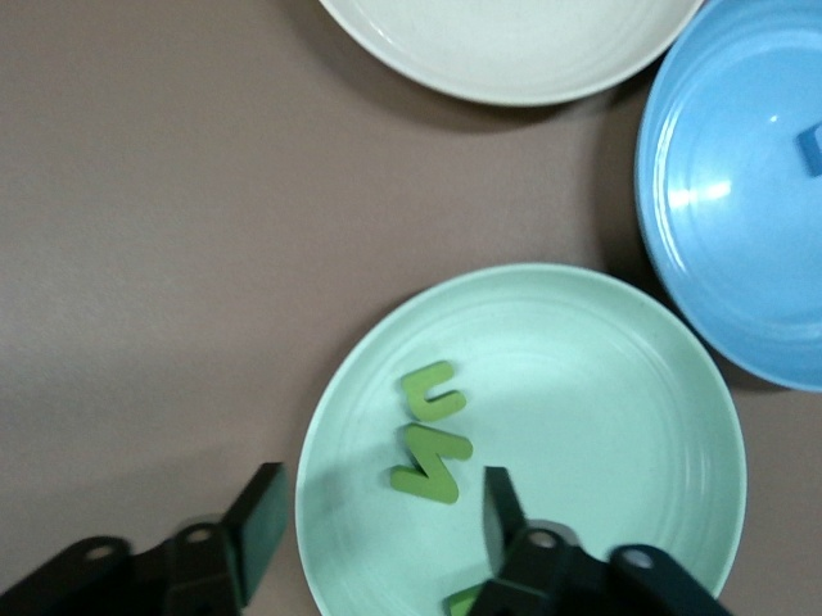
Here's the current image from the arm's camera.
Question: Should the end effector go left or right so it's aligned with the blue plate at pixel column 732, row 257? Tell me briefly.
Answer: Confirmed: right.

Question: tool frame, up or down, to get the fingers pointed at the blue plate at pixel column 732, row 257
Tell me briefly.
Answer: Move the gripper up.

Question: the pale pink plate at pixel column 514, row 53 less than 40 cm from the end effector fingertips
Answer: Yep.

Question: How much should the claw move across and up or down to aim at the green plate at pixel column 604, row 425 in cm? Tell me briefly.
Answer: 9.7 cm right and 0.5 cm up, then it's aligned.

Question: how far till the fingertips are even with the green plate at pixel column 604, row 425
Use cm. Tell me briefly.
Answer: About 6.4 cm, forward only.

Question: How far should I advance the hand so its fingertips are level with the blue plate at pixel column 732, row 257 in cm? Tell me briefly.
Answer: 7.5 cm more.

